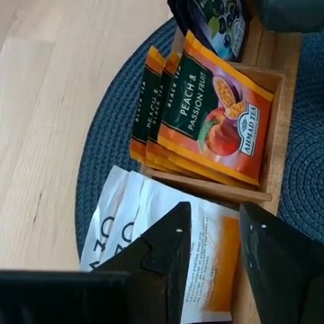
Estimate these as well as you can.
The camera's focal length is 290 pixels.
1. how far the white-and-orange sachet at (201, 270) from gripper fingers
It measures 6.1 centimeters.
